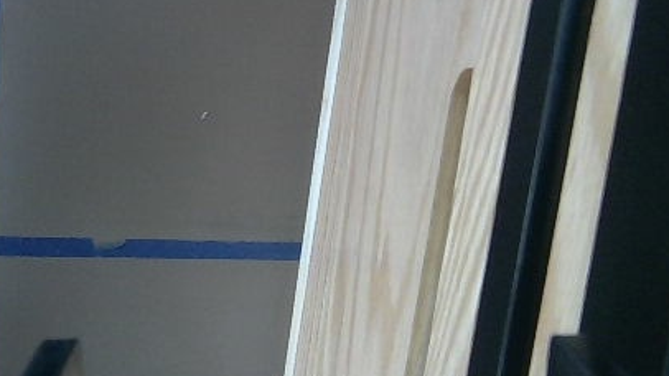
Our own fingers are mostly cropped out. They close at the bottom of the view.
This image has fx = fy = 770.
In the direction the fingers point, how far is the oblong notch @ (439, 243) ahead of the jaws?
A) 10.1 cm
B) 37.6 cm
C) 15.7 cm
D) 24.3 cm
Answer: A
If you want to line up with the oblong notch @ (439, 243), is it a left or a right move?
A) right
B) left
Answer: A
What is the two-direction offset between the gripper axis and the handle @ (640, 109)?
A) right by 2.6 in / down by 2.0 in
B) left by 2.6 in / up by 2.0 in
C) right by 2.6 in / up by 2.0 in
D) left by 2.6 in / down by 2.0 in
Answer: C
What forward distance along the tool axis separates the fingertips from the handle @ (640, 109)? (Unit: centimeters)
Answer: 0.7 cm
